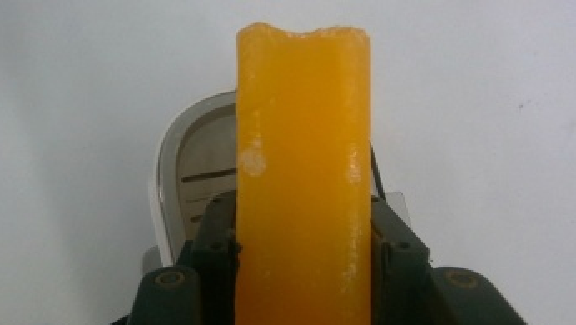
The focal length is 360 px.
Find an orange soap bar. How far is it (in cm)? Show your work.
Pixel: (303, 204)
Opposite edges: (237, 211), (368, 211)
Size in pixels = 368 - 237 = 131 px
True size ≈ 3.0 cm
Distance = focal length * true size / size in pixels = 360 * 3.0 / 131 = 8.2 cm
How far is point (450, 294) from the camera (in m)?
0.065
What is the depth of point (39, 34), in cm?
18.5
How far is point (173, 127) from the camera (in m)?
0.133
